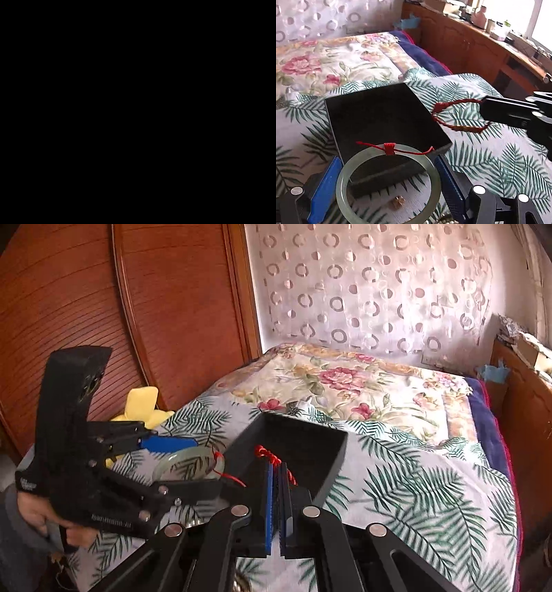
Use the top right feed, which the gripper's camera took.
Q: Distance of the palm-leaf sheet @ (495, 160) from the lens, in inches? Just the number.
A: 10
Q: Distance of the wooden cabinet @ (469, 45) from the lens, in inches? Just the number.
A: 54
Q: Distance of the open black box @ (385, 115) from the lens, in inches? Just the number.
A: 10
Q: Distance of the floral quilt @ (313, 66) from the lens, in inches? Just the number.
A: 32
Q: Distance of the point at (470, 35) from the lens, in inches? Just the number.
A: 52
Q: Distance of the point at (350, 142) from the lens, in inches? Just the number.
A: 9
